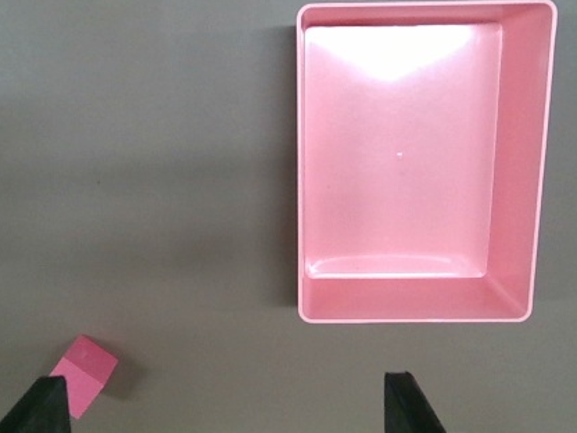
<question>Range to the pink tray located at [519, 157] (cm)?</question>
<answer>57.4 centimeters.</answer>
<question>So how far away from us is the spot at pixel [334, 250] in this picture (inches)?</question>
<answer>25.9 inches.</answer>
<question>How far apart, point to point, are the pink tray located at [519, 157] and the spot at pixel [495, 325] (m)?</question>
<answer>0.225 meters.</answer>
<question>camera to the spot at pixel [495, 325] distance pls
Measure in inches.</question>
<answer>26.9 inches.</answer>
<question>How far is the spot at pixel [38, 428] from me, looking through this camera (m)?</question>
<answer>0.129 meters.</answer>
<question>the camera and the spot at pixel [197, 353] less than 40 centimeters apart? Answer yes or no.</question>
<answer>No.</answer>
